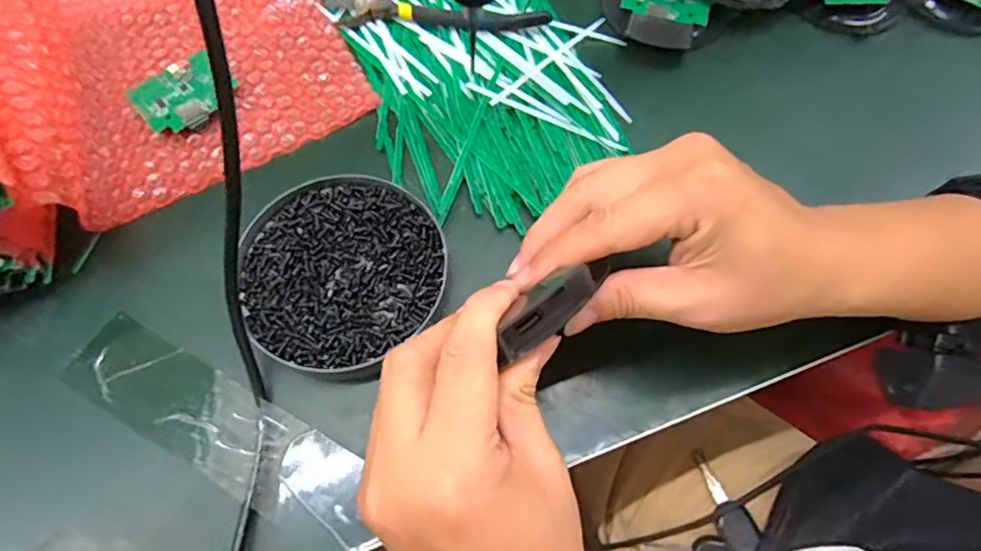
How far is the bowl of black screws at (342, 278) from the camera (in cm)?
30.5
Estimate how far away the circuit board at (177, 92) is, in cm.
35.7
